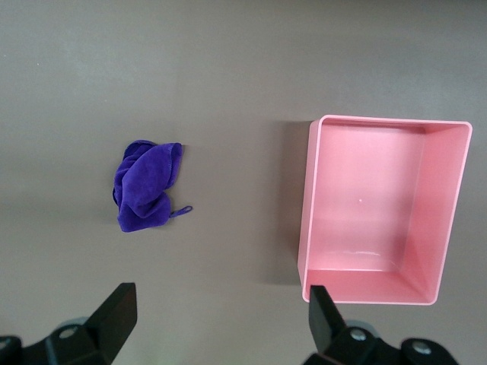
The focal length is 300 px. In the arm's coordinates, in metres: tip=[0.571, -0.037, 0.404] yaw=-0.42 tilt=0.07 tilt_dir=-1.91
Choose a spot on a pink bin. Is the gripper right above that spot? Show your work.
Pink bin: at (304, 228)
Where the gripper would land: (236, 174)
Offset right in the picture ≈ 0.123 m
Offset up in the picture ≈ -0.092 m
Picture right, in the arm's axes = (cos(yaw), sin(yaw)) = (cos(-0.42), sin(-0.42)) = (0.913, -0.408)
Picture up, in the arm's axes = (-sin(yaw), cos(yaw)) = (0.408, 0.913)
Move = offset right · picture right + offset up · picture up = 0.123 · (0.913, -0.408) + (-0.092) · (0.408, 0.913) = (0.075, -0.134) m
Goal = tip + move = (0.571, -0.037) + (0.075, -0.134) = (0.646, -0.171) m
Length of the move = √(0.075² + (-0.134)²) = 0.154 m
Lined up (within 0.02 m)? 0.154 ≥ 0.02, so no
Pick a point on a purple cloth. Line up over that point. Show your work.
Purple cloth: at (146, 185)
Where the gripper would land: (236, 174)
Offset right in the picture ≈ -0.153 m
Offset up in the picture ≈ -0.007 m
Picture right, in the arm's axes = (cos(yaw), sin(yaw)) = (cos(-0.42), sin(-0.42)) = (0.913, -0.408)
Picture up, in the arm's axes = (-sin(yaw), cos(yaw)) = (0.408, 0.913)
Move = offset right · picture right + offset up · picture up = -0.153 · (0.913, -0.408) + (-0.007) · (0.408, 0.913) = (-0.143, 0.056) m
Goal = tip + move = (0.571, -0.037) + (-0.143, 0.056) = (0.428, 0.019) m
Length of the move = √((-0.143)² + 0.056²) = 0.154 m
Lined up before moving (within 0.02 m)? 0.154 ≥ 0.02, so no
